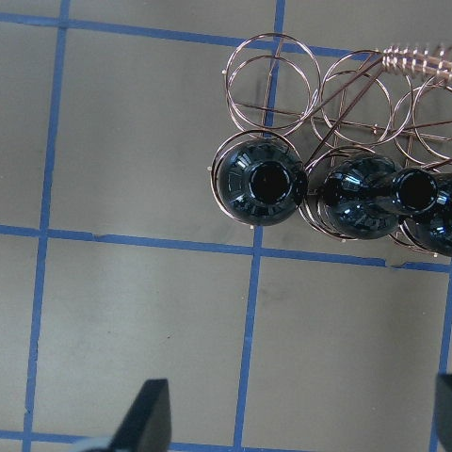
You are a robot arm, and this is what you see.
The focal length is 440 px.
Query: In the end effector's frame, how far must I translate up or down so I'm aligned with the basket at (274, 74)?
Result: Up by 20.1 centimeters.
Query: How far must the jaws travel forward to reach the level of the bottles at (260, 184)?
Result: 10.1 centimeters.
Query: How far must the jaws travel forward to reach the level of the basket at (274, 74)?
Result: 36.3 centimeters.
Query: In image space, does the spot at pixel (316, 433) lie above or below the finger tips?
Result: Below.
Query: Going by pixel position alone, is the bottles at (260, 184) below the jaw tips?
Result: No.
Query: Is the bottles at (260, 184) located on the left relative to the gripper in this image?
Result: Yes.
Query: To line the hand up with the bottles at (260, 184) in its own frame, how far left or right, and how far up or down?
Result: Left by 1.6 centimeters; up by 7.4 centimeters.
